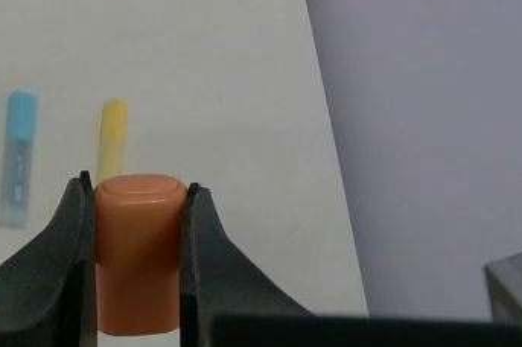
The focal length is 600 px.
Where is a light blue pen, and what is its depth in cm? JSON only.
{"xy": [22, 105], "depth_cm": 51.8}
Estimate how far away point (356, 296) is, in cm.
77.0
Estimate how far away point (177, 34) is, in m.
0.679
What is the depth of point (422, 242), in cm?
76.4
